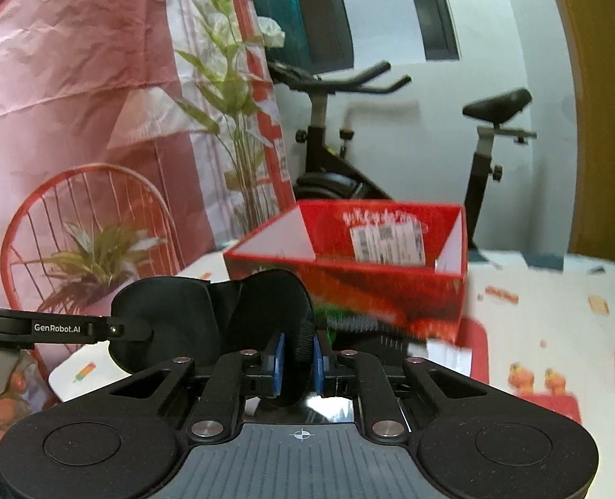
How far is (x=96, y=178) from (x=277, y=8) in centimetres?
147.6

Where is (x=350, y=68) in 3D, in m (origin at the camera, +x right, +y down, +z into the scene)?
(0.206, -0.855, 1.255)

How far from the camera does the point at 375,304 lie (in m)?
0.325

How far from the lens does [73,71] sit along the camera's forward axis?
0.370m

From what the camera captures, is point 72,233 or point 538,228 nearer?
point 72,233

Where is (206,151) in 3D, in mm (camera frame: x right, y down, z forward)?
(-253, -250, 719)

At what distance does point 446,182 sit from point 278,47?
1029mm

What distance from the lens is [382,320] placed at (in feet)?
1.081

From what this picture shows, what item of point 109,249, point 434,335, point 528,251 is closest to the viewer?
point 434,335

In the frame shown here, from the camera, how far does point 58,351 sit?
396 millimetres

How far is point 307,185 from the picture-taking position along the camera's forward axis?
3.736 ft

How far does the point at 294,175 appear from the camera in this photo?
119.3 cm

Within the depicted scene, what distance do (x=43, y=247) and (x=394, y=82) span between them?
47.20 inches

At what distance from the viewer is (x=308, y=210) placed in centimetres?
57.5

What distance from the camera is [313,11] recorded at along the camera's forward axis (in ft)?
4.039

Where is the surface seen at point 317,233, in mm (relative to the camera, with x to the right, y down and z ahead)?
(19, -31, 587)

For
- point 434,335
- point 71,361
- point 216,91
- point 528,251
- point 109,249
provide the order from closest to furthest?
point 434,335, point 71,361, point 109,249, point 216,91, point 528,251

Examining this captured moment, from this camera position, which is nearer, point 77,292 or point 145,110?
point 77,292

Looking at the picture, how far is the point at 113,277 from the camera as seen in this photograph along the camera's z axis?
1.700 ft

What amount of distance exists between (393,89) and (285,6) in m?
0.860

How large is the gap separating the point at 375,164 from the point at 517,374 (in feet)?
3.717

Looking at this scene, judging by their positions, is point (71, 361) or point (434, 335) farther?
point (71, 361)

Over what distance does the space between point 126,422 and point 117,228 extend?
584 mm
